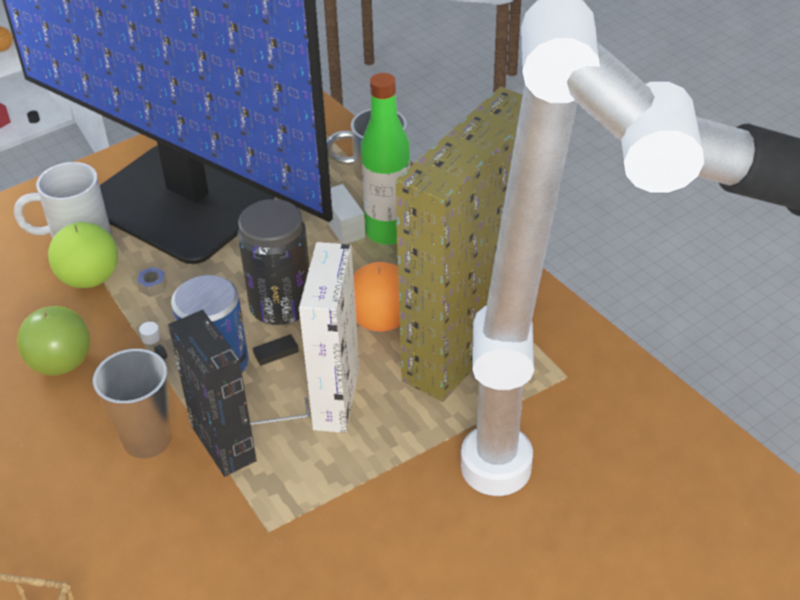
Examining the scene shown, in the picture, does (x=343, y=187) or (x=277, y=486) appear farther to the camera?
(x=343, y=187)

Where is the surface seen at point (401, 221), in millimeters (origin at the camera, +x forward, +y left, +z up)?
(1178, -2, 78)

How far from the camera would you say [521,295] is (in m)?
1.05

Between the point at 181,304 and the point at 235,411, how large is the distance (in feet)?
0.52

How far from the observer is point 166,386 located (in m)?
1.23

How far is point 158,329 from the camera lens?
1.40 m

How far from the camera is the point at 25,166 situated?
9.335ft

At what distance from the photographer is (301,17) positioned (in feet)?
3.99

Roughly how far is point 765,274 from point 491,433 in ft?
4.96

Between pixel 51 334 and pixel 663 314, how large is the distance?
1.46 m

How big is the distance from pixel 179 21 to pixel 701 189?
1.68m

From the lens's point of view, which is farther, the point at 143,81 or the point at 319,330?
the point at 143,81

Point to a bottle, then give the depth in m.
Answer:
(383, 160), 1.425 m

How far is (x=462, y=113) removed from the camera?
9.718 feet

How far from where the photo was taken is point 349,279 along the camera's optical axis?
48.83 inches

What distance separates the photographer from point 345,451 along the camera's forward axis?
50.41 inches

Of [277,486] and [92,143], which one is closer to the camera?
[277,486]

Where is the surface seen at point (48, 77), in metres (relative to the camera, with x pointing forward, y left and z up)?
(1.590, 0.474, 0.300)
